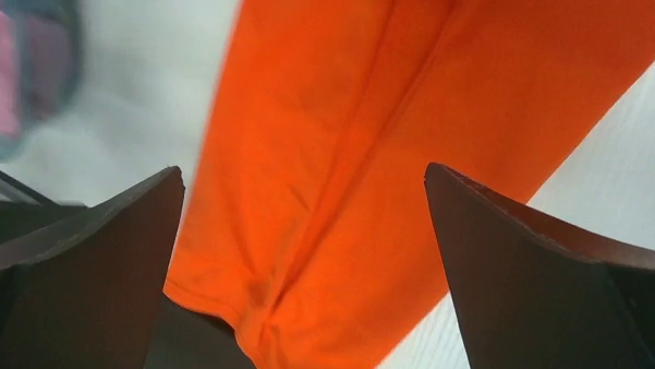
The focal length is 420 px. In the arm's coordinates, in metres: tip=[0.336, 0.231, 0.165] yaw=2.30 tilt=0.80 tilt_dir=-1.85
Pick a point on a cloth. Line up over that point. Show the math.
Cloth: pixel (450, 11)
Where the gripper would land: (419, 102)
Error right in the picture ≈ 0.017 m
Error up in the picture ≈ 0.060 m
Picture right, in the arm's axes = (cos(yaw), sin(yaw)) = (cos(2.30), sin(2.30)) = (-0.666, 0.746)
Picture up, in the arm's axes = (-sin(yaw), cos(yaw)) = (-0.746, -0.666)
Move = error right × picture right + error up × picture up = 0.017 × (-0.666, 0.746) + 0.060 × (-0.746, -0.666) = (-0.056, -0.027) m
Goal = tip + move = (0.336, 0.231) + (-0.056, -0.027) = (0.280, 0.204) m
Distance to move = √((-0.056)² + (-0.027)²) = 0.062 m
Lined up before the move (within 0.02 m)? 0.062 ≥ 0.02, so no
